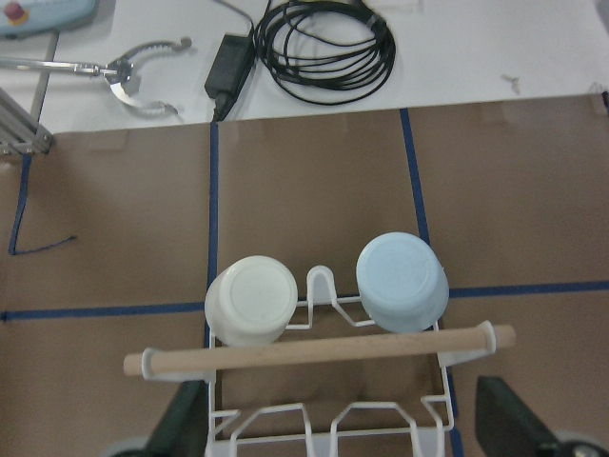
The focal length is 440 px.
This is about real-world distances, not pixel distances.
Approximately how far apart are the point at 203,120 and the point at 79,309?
31.2 centimetres

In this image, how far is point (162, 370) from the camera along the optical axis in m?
0.284

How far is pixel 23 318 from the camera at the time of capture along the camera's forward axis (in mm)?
484

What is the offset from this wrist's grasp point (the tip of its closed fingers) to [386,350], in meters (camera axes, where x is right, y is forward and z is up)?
(0.038, 0.118, -0.019)

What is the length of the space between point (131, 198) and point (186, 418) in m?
0.452

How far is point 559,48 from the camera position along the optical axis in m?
0.646

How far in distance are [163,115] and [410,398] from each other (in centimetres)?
50.9

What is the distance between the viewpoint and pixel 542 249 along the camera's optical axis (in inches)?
18.32

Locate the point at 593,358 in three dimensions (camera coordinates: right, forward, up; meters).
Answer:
(0.274, 0.424, -0.129)

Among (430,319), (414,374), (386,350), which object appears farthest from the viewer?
(414,374)

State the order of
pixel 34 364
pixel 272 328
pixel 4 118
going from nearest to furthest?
pixel 272 328 → pixel 34 364 → pixel 4 118

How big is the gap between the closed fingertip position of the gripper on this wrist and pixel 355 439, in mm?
295

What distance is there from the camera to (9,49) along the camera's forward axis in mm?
724

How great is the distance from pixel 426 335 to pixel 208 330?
259 millimetres

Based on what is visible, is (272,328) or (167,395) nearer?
(272,328)

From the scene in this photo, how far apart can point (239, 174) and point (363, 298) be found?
25.0 cm

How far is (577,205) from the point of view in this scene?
1.573 ft

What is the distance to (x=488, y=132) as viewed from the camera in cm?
52.0

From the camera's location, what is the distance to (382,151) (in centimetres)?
52.2

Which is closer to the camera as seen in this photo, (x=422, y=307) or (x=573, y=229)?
(x=422, y=307)

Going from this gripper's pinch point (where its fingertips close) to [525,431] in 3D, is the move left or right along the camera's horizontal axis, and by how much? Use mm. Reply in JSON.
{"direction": "right", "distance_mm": 45}

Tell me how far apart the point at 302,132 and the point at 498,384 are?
44.0 cm

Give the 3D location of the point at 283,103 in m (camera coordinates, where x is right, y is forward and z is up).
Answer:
(-0.039, 0.644, 0.179)

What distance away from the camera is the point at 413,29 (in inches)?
26.72

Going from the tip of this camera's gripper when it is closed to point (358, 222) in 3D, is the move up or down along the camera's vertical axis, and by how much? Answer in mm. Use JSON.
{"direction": "up", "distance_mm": 64}

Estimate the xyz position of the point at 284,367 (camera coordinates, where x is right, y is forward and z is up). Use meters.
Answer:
(-0.026, 0.444, -0.143)
